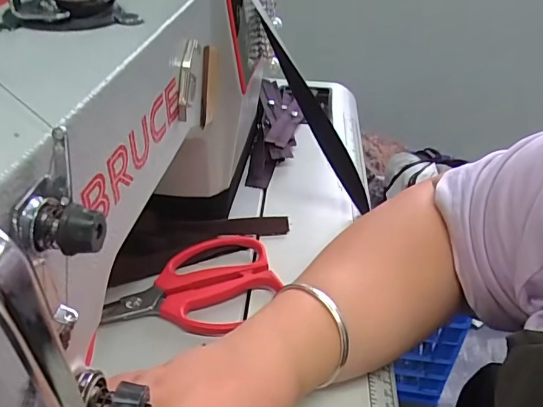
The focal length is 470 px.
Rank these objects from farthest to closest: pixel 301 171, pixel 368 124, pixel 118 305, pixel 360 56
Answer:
pixel 368 124 → pixel 360 56 → pixel 301 171 → pixel 118 305

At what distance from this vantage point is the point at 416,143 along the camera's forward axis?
1228mm

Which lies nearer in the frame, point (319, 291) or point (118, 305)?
point (319, 291)

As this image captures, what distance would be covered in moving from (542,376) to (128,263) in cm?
30.5

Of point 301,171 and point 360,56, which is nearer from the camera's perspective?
point 301,171

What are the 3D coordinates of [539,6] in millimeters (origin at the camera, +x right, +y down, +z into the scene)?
(575, -424, 1011)

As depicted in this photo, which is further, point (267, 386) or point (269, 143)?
point (269, 143)

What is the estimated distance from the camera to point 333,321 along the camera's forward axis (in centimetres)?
29.6

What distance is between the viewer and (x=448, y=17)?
820 mm

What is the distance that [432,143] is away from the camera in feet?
4.100

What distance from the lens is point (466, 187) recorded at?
34.7cm

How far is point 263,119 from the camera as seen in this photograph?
0.581 metres

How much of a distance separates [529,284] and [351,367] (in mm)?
120

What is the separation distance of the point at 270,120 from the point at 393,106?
53.0 centimetres

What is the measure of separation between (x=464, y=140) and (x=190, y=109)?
115.3cm

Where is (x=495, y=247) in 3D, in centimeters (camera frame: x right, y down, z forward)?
(14.9, 2.9, 31.4)

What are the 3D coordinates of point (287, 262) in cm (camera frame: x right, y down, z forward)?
(1.5, 5.6, 44.6)

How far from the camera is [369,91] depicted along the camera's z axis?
3.021ft

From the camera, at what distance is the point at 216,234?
42.7 cm

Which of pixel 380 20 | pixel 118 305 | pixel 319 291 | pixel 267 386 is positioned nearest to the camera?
pixel 267 386

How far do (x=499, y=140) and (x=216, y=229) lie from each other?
1.135 metres

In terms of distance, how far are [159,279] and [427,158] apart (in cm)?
75.8

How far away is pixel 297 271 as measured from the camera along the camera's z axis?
449 millimetres
